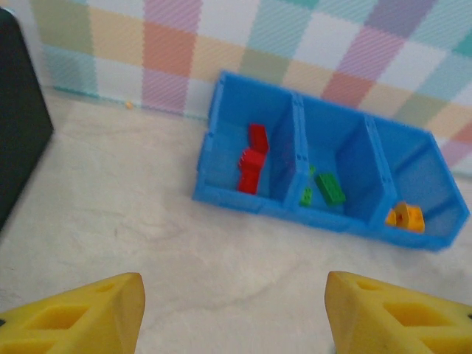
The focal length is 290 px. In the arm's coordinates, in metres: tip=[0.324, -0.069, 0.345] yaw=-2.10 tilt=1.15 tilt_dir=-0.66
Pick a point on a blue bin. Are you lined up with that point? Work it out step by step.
Blue bin: at (243, 200)
Where the gripper would land, going straight down: below the image
Error right in the image ≈ 0.095 m
Error up in the image ≈ 0.227 m
Image right, in the arm's axes = (cos(yaw), sin(yaw)) = (cos(-2.10), sin(-2.10)) = (-0.505, -0.863)
Image up, in the arm's axes = (-sin(yaw), cos(yaw)) = (0.863, -0.505)
Move = error right × image right + error up × image up = 0.095 × (-0.505, -0.863) + 0.227 × (0.863, -0.505) = (0.148, -0.197) m
New position = tip + move = (0.324, -0.069) + (0.148, -0.197) = (0.472, -0.266) m
Length of the move = √(0.148² + (-0.197)²) = 0.246 m
Lined up (within 0.02 m)? 0.246 ≥ 0.02, so no
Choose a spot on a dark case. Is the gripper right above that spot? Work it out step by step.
Dark case: at (18, 125)
Where the gripper would land, going straight down: below the image
Error right in the image ≈ -0.221 m
Error up in the image ≈ 0.253 m
Image right, in the arm's axes = (cos(yaw), sin(yaw)) = (cos(-2.10), sin(-2.10)) = (-0.505, -0.863)
Image up, in the arm's axes = (-sin(yaw), cos(yaw)) = (0.863, -0.505)
Move = error right × image right + error up × image up = -0.221 × (-0.505, -0.863) + 0.253 × (0.863, -0.505) = (0.330, 0.063) m
New position = tip + move = (0.324, -0.069) + (0.330, 0.063) = (0.654, -0.006) m
Length of the move = √(0.330² + 0.063²) = 0.336 m
Lined up (within 0.02 m)? 0.336 ≥ 0.02, so no
